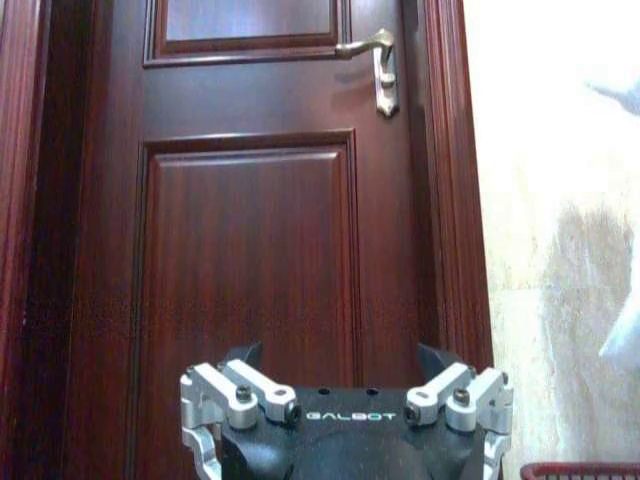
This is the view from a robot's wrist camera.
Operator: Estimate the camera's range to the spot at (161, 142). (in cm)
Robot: 66.9
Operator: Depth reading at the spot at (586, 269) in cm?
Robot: 53.5
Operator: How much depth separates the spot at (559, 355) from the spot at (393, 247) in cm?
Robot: 12.2
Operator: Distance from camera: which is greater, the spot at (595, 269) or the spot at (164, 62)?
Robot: spot at (164, 62)
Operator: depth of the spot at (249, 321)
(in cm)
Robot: 62.7
